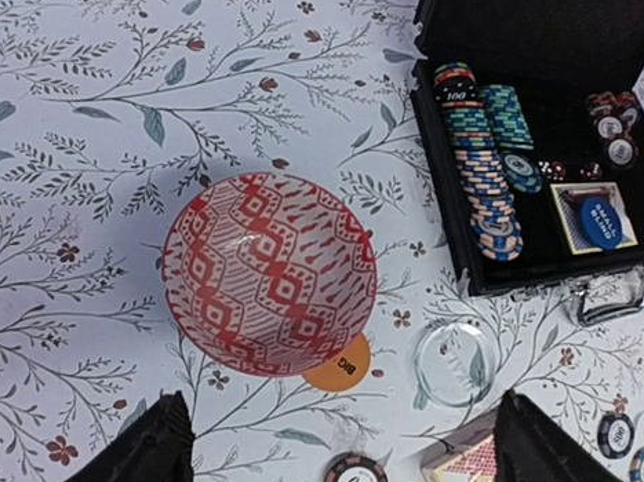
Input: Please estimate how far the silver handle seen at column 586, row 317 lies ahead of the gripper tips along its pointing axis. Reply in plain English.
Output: About 8.0 inches.
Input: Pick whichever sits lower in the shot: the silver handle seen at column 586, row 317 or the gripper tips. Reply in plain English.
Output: The gripper tips are lower in the shot.
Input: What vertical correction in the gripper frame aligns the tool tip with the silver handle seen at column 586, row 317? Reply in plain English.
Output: Move the gripper 6.4 inches down.
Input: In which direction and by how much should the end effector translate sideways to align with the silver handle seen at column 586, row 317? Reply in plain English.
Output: It comes to 8.0 inches right.
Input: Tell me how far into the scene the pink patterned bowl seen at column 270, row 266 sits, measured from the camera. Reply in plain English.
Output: Its depth is about 11.6 inches.
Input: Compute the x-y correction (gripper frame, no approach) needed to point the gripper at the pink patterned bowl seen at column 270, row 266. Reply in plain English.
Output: Move 1.8 inches left and 3.4 inches down.
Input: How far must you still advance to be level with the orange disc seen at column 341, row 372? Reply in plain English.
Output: I'd say 5.5 inches.
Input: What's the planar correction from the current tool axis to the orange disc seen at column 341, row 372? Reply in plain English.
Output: It's 0.1 inches left and 5.5 inches down.
